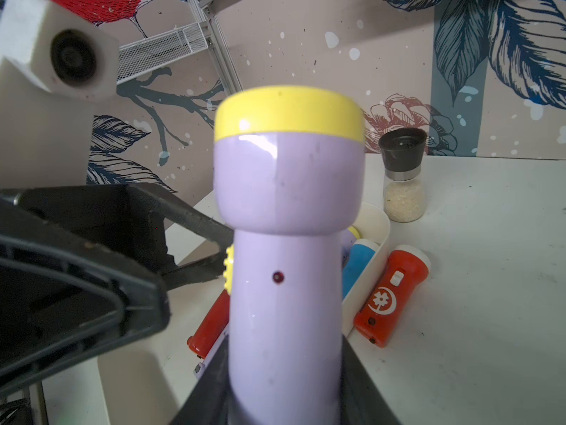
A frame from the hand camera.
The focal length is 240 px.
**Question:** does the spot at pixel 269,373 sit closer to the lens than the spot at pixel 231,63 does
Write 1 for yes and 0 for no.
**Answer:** 1

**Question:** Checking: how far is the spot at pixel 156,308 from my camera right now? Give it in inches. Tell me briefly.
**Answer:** About 2.9 inches.

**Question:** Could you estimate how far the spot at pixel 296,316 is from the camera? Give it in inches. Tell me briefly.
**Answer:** 2.5 inches, roughly.

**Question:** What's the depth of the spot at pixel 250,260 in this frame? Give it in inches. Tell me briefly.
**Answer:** Somewhere near 2.6 inches.

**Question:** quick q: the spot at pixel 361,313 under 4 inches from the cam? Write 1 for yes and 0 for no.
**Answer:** 0

